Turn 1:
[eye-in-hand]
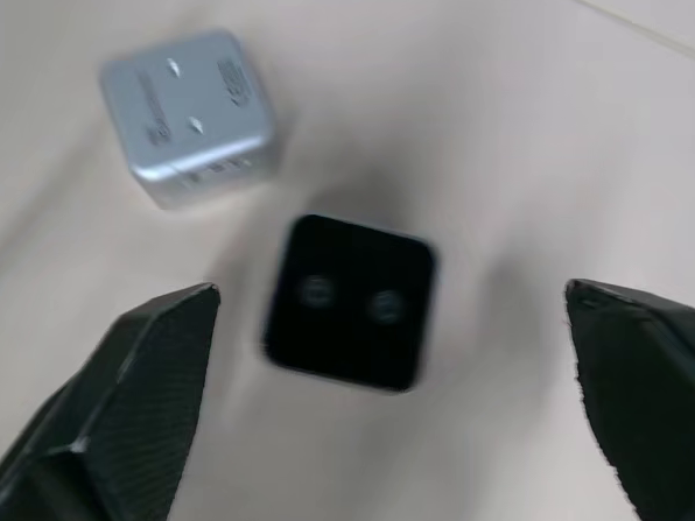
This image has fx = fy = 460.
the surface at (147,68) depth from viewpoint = 12.9 cm.
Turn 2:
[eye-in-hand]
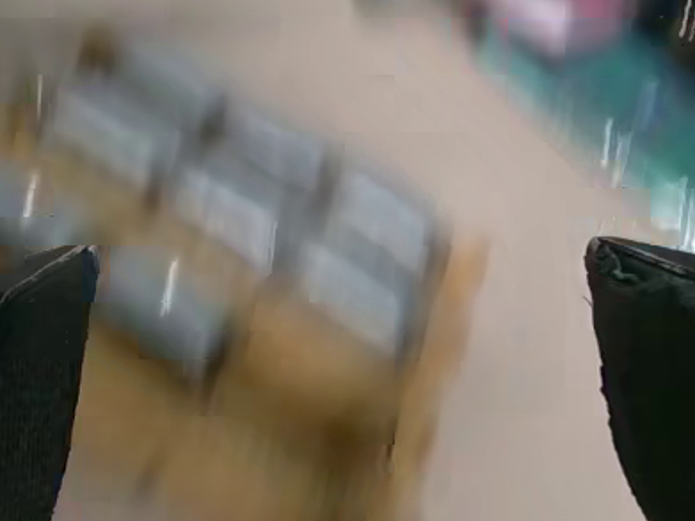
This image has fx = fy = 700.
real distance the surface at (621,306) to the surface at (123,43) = 21.5 cm.
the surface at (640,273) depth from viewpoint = 9.4 cm.
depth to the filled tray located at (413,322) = 23.7 cm.
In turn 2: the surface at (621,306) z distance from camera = 9.5 cm.
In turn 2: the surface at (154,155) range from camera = 21.8 cm.
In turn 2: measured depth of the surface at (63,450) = 8.6 cm.
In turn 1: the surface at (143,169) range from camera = 12.1 cm.
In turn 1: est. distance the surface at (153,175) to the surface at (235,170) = 2.2 cm.
